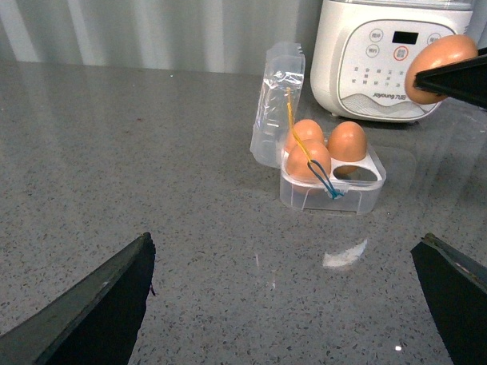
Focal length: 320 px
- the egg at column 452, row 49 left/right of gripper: right
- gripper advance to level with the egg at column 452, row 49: 14.3 centimeters
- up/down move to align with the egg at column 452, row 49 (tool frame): 3.9 centimeters up
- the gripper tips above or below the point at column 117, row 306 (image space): above
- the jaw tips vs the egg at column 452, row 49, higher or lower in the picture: lower
